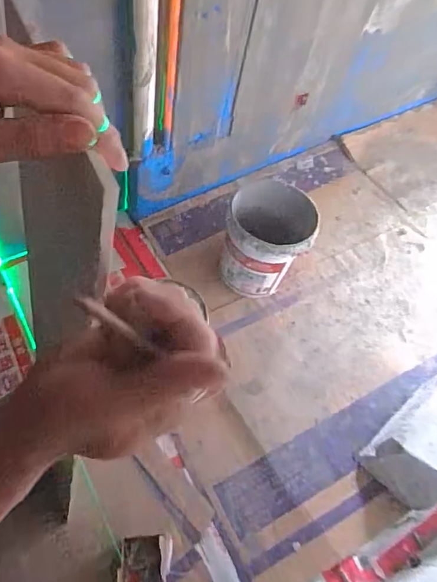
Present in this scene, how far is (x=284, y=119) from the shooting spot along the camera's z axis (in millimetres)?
1975

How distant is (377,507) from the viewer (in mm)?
1468

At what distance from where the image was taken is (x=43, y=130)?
23.1cm

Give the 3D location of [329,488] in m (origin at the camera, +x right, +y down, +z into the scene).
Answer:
(0.332, 0.611, 1.514)

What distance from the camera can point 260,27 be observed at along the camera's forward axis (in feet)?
4.700

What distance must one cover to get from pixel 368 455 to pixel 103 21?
1584 millimetres

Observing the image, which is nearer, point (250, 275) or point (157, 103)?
point (157, 103)

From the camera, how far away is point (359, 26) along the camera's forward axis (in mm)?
1770

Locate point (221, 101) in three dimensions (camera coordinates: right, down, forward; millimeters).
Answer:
(5, -732, 1598)

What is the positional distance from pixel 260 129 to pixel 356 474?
4.521 feet

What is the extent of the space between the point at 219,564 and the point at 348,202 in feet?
5.251

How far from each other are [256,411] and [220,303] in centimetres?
41.6

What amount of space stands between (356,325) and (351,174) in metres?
0.857

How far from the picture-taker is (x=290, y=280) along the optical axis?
183.9 centimetres

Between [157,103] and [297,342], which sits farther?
[297,342]

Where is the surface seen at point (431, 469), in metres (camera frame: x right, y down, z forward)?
(0.567, 0.477, 1.359)

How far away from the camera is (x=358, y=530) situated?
4.688 feet

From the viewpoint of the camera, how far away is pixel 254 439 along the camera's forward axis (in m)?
1.527

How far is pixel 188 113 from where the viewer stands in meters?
1.527

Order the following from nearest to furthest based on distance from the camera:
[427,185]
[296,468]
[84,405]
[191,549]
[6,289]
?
[84,405]
[191,549]
[296,468]
[6,289]
[427,185]

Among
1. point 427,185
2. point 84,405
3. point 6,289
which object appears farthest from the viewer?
point 427,185

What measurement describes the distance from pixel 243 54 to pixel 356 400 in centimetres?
128.0

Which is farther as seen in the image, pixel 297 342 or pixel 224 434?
pixel 297 342
